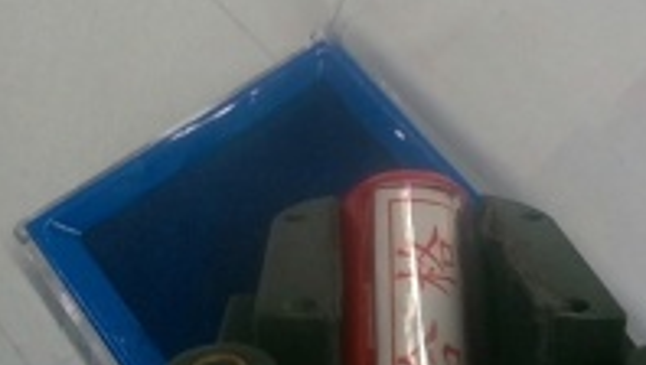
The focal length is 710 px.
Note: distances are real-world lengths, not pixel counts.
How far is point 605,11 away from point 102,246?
5.93 inches

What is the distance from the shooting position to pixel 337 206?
0.382ft

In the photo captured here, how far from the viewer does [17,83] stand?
0.185 m

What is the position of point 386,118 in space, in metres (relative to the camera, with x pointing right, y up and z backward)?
(0.015, 0.015, -0.164)

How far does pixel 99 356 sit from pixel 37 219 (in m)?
0.033

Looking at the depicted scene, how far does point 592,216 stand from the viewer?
17.5 centimetres

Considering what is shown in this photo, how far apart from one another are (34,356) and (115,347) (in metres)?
0.027

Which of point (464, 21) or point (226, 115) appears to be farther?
point (464, 21)

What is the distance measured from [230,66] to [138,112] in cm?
2.7

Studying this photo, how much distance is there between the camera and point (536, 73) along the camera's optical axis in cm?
19.2

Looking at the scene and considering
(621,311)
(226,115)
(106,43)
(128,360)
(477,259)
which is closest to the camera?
(621,311)

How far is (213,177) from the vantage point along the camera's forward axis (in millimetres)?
157

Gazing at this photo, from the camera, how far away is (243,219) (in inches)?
6.05

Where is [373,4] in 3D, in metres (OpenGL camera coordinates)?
(0.014, 0.049, -0.200)

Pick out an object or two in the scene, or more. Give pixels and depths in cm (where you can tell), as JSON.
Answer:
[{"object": "clear-lidded case", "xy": [145, 252]}, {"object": "red stamp", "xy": [402, 324], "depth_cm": 9.2}]

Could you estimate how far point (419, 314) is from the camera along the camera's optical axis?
3.64 inches

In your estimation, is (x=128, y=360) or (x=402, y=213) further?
(x=128, y=360)

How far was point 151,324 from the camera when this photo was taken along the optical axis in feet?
0.469
